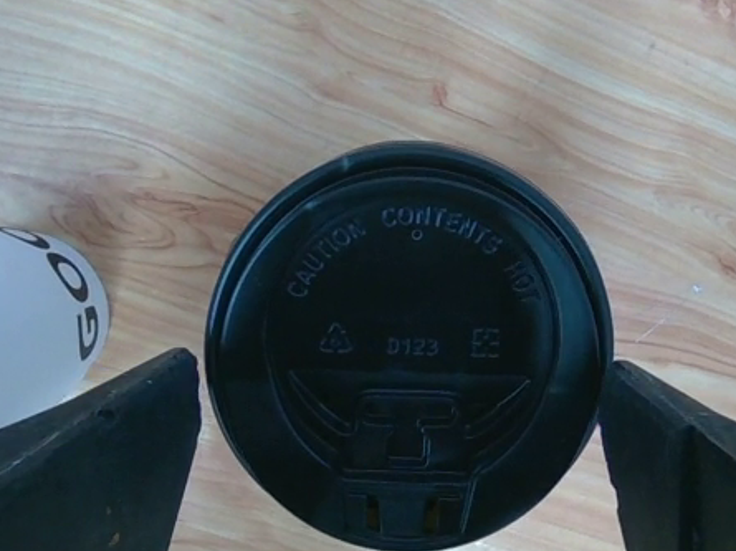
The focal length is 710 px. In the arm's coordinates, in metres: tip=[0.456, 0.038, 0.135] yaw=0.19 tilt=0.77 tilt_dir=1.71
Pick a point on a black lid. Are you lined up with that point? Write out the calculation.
Black lid: at (411, 341)
Going straight down, the gripper lands at: (397, 369)
Gap right in the image ≈ 0.003 m
Gap up in the image ≈ 0.006 m
Image right, in the arm's axes = (cos(yaw), sin(yaw)) = (cos(0.19), sin(0.19)) = (0.982, 0.189)
Image up, in the arm's axes = (-sin(yaw), cos(yaw)) = (-0.189, 0.982)
Move = gap right × image right + gap up × image up = 0.003 × (0.982, 0.189) + 0.006 × (-0.189, 0.982) = (0.002, 0.006) m
Goal = tip + move = (0.456, 0.038) + (0.002, 0.006) = (0.458, 0.044) m
Length of the move = √(0.002² + 0.006²) = 0.006 m
Lined up (within 0.02 m)? 0.006 < 0.02, so yes
